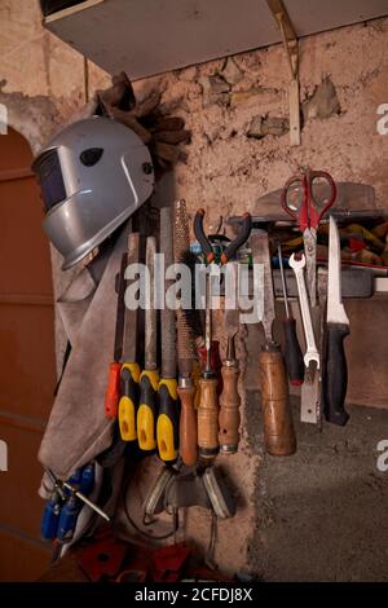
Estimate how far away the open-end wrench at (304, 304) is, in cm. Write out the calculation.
Edge pixels: (293, 253), (310, 365)
Actual size across the line of sight ≈ 19.1 cm
Size in the image = √((310 - 293)² + (365 - 253)²) = 113 px
Focal length ≈ 390 px
Distance from the camera = focal length × actual size / size in the image = 390 × 19.1 / 113 = 65.9 cm
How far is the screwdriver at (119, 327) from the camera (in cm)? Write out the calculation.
Edge pixels: (125, 252), (110, 418)
Actual size across the line of sight ≈ 37.8 cm
Size in the image = √((125 - 110)² + (418 - 252)²) = 167 px
Distance from the camera = focal length × actual size / size in the image = 390 × 37.8 / 167 = 88.3 cm
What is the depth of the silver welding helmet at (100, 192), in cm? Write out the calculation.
Edge pixels: (44, 229), (141, 139)
Actual size across the line of sight ≈ 30.5 cm
Size in the image = √((141 - 44)² + (229 - 139)²) = 132 px
Distance from the camera = focal length × actual size / size in the image = 390 × 30.5 / 132 = 90.1 cm
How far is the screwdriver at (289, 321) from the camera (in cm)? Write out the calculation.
Edge pixels: (278, 245), (298, 386)
Actual size across the line of sight ≈ 24.9 cm
Size in the image = √((298 - 278)² + (386 - 245)²) = 142 px
Distance from the camera = focal length × actual size / size in the image = 390 × 24.9 / 142 = 68.4 cm
